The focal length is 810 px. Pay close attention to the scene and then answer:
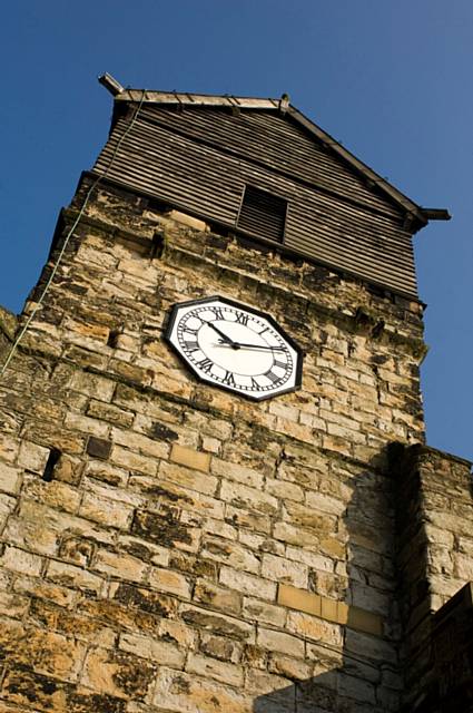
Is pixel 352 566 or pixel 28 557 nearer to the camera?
pixel 28 557

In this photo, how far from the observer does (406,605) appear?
5316 mm

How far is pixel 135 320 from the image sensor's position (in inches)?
272

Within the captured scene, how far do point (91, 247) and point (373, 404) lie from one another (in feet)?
9.88

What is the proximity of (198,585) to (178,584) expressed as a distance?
0.13m

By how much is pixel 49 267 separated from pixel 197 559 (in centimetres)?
321

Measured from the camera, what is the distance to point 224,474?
575 centimetres

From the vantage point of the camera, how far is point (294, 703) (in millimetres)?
4555

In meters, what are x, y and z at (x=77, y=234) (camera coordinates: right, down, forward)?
(-1.53, -1.17, 7.73)

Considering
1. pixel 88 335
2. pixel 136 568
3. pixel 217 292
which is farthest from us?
pixel 217 292

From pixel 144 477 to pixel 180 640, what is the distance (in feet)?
3.90

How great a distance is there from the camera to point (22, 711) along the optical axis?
13.0 ft

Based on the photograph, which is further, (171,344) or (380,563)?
(171,344)

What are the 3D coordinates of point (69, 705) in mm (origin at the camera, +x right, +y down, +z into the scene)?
(-849, 1775, 4098)

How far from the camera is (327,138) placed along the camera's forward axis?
1205 cm

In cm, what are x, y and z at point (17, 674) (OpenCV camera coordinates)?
(-112, 162, 411)

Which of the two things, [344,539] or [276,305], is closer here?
[344,539]

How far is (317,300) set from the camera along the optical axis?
8.38 metres

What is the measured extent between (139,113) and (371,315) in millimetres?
4512

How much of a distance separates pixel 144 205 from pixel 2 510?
4.59m

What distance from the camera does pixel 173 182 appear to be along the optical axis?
938 centimetres

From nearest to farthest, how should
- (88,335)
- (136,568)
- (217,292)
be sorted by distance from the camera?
(136,568)
(88,335)
(217,292)

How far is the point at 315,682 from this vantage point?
4715 millimetres
